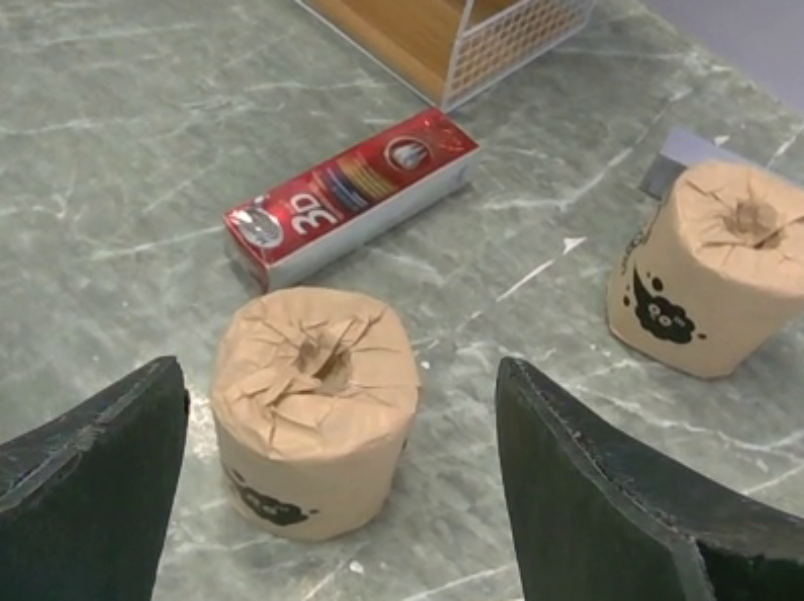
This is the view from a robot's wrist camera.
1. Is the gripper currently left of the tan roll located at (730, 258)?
yes
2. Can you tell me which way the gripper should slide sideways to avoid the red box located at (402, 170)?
left
